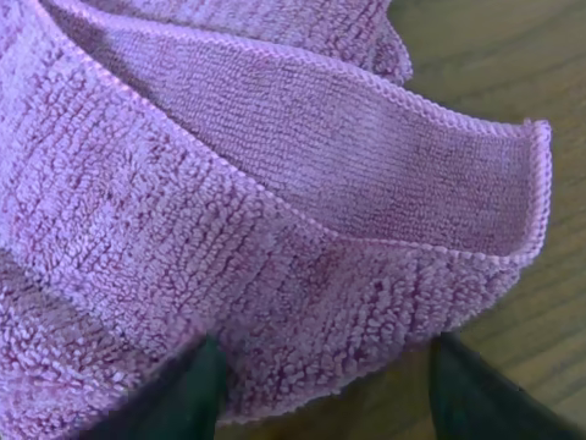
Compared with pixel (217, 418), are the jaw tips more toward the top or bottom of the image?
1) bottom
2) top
2

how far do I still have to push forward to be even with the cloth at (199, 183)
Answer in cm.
2.5 centimetres.

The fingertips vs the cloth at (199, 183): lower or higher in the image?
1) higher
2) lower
2

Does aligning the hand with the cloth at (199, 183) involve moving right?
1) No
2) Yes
1

